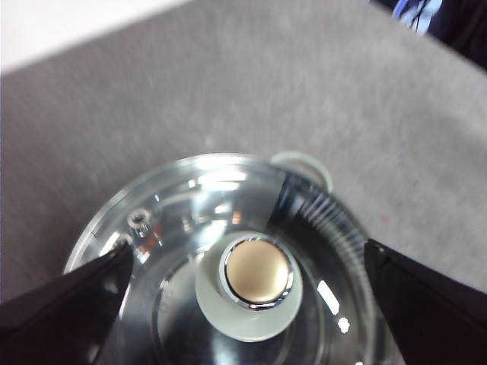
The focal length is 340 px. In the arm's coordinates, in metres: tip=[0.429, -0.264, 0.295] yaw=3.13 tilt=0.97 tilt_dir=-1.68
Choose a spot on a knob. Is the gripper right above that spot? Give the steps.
Knob: pixel (258, 273)
Spot straight below the gripper: (227, 318)
Error right in the image ≈ 0.016 m
Error up in the image ≈ 0.021 m
Image right, in the arm's axes = (cos(yaw), sin(yaw)) = (cos(3.13), sin(3.13)) = (-1.000, 0.012)
Image up, in the arm's axes = (-sin(yaw), cos(yaw)) = (-0.012, -1.000)
Move = error right * image right + error up * image up = 0.016 * (-1.000, 0.012) + 0.021 * (-0.012, -1.000) = (-0.016, -0.021) m
New position = tip + move = (0.429, -0.264) + (-0.016, -0.021) = (0.413, -0.285) m
Distance to move = sqrt((-0.016)^2 + (-0.021)^2) = 0.026 m
Lined up (within 0.02 m)? 0.026 >= 0.02, so no
